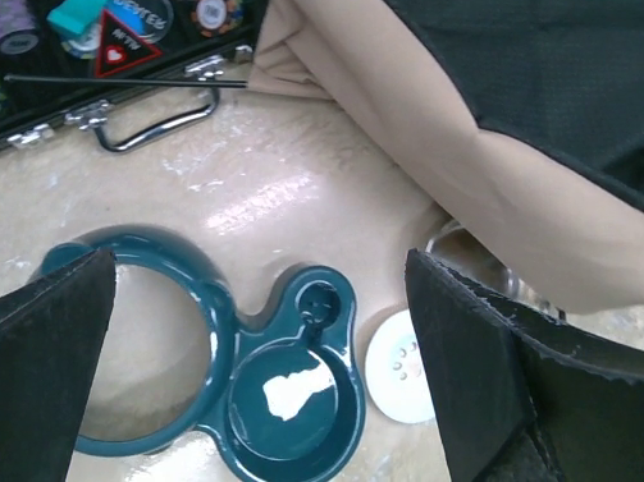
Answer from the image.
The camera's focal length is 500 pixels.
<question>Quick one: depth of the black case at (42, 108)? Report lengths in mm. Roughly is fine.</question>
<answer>About 353 mm.</answer>
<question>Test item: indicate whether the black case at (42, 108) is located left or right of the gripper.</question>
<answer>Left.</answer>
